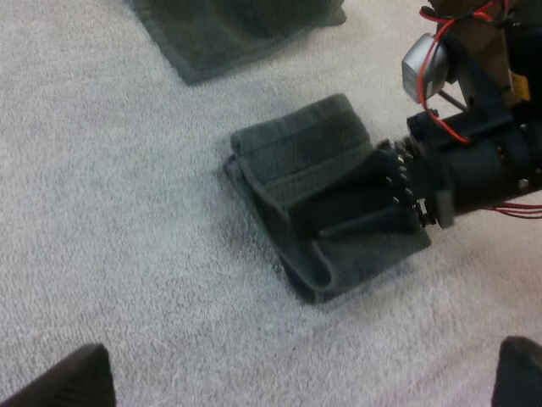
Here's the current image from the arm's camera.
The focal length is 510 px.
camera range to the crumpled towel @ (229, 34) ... 46.0 centimetres
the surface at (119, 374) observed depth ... 31.1 centimetres
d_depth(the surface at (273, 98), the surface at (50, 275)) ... 14.9 centimetres
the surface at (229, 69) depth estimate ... 45.1 centimetres
